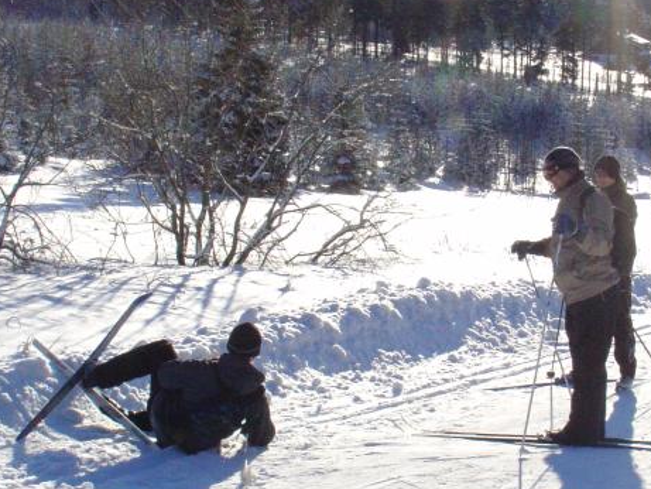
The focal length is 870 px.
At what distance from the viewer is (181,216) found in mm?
12912

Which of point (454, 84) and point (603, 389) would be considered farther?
point (454, 84)

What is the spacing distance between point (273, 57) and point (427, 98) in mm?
57013

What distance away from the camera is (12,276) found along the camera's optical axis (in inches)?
373

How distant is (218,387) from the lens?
17.8ft

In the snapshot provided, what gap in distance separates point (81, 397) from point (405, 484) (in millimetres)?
2429

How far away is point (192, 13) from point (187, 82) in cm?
112

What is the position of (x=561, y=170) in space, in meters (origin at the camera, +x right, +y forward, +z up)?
(1.55, 5.72, 0.49)

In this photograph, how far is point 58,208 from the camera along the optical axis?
22112 mm

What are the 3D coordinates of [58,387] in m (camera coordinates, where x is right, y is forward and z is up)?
(-1.86, 6.16, -1.01)

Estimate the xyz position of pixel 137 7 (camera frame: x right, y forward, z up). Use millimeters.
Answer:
(-2625, 12789, 3307)

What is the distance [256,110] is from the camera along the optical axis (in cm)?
1419

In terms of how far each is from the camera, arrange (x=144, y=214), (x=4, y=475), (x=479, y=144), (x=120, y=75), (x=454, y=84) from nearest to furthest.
1. (x=4, y=475)
2. (x=120, y=75)
3. (x=144, y=214)
4. (x=479, y=144)
5. (x=454, y=84)

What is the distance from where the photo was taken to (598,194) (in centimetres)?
568

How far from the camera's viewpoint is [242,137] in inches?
534

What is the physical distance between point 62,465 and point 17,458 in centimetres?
30

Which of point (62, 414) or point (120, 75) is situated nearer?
point (62, 414)

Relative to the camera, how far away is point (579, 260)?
5.85 meters

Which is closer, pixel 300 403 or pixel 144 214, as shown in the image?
pixel 300 403

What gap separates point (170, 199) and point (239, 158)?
144 cm

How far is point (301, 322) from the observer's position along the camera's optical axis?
25.6 feet

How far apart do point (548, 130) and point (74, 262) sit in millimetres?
65615

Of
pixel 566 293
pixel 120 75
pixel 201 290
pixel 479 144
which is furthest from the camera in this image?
pixel 479 144
